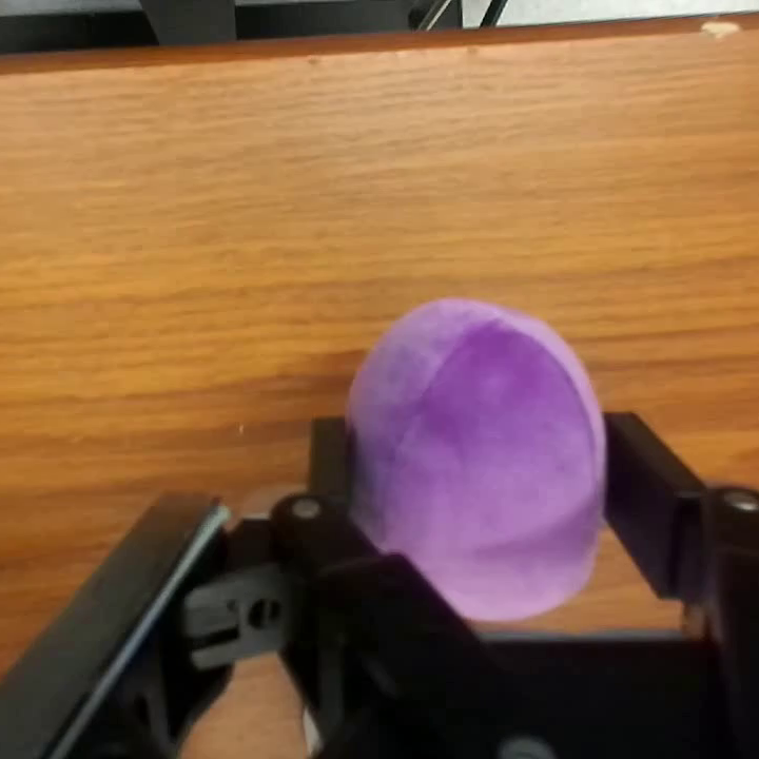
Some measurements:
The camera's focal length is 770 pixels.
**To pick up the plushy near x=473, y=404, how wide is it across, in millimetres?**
48 mm

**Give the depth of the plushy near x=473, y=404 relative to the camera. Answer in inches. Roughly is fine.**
6 in

